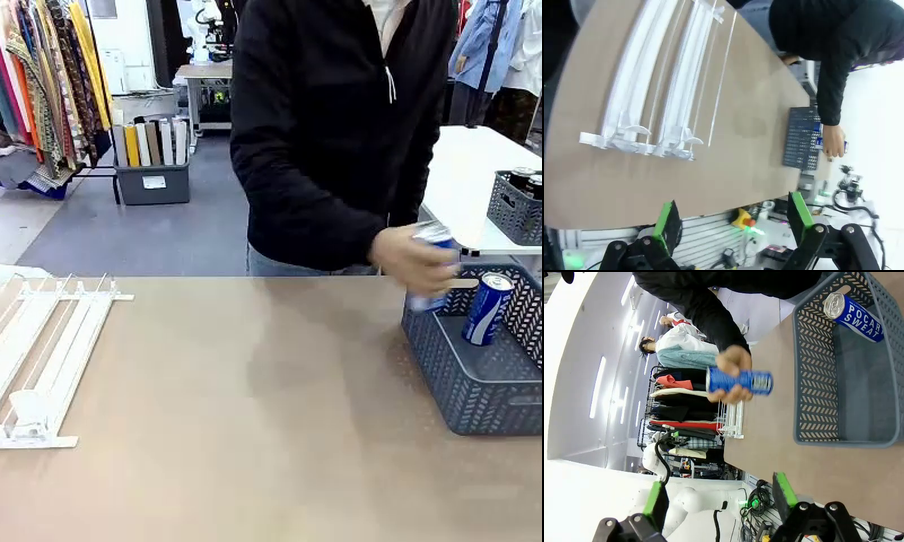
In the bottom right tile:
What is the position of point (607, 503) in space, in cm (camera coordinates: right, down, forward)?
(-56.0, 44.5, 84.1)

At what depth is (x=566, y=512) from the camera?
77.1 centimetres

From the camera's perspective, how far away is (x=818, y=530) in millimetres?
86

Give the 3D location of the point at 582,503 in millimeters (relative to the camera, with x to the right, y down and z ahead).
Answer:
(-711, 462, 811)

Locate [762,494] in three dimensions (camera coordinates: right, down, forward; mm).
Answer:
(170, 333, 783)

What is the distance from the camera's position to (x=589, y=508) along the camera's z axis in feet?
2.67

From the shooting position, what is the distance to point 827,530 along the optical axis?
3.25 inches

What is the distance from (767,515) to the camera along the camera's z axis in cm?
74.2

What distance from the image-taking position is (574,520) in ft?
2.53

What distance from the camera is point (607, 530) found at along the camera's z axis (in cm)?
7.5

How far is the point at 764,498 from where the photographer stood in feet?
2.54

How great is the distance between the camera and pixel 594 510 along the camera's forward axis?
0.82m
